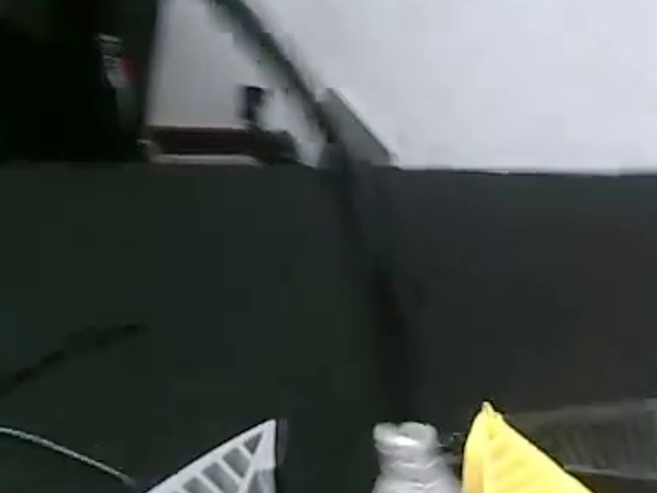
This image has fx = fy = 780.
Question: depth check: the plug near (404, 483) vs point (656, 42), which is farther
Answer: My answer is point (656, 42).

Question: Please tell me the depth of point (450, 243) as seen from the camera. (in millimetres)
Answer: 575 mm from the camera.

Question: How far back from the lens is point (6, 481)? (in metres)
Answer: 0.332 m or so.

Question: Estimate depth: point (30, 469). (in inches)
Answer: I'd estimate 13.4 in.

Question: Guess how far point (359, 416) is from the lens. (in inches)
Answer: It's 16.2 in away.

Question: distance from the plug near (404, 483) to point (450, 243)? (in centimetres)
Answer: Roughly 39.1 cm.

